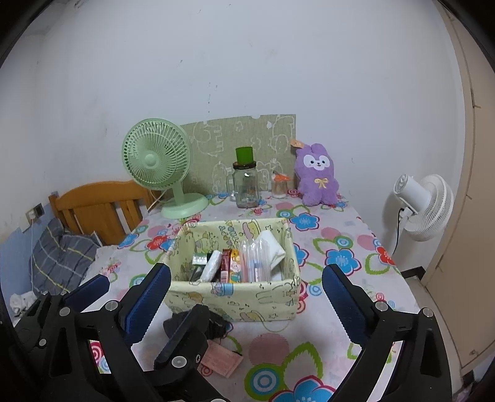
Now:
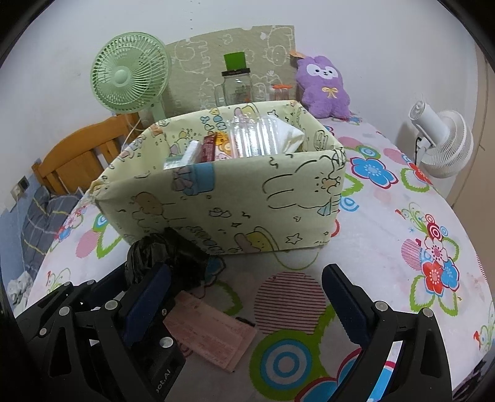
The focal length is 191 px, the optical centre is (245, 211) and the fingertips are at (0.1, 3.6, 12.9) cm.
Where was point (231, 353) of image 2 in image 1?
[228, 368]
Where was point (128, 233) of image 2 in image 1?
[175, 305]
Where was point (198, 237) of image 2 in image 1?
[219, 312]
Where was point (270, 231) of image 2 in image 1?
[260, 312]
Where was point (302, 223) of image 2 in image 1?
[277, 309]
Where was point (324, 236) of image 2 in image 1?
[292, 314]
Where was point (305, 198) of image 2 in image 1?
[278, 299]
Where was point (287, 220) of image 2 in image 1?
[269, 308]
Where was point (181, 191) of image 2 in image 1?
[215, 294]
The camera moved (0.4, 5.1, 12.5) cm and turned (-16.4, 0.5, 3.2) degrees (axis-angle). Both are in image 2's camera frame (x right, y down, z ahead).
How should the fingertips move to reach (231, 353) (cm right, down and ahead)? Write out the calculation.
Match in image 1: (228, 368)
Lens distortion: too large to triangulate
Depth ≈ 10.9 cm
Right of the camera ≈ -1.0 cm
Down from the camera ≈ 10.1 cm
From the fingertips = (right, down, depth) − fingertips = (-1.0, 10.1, 10.9) − (0.1, 3.6, 12.9) = (-1.1, 6.5, -2.0) cm
Between the fingers? no
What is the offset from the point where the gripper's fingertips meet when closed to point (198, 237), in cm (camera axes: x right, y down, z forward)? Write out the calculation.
Match in image 1: (219, 312)
Lens distortion: too large to triangulate
Depth ≈ 15.0 cm
Right of the camera ≈ -3.9 cm
Down from the camera ≈ 2.1 cm
From the fingertips = (right, down, depth) − fingertips = (-3.9, 2.1, 15.0) − (0.1, 3.6, 12.9) = (-4.0, -1.5, 2.1) cm
Between the fingers? no
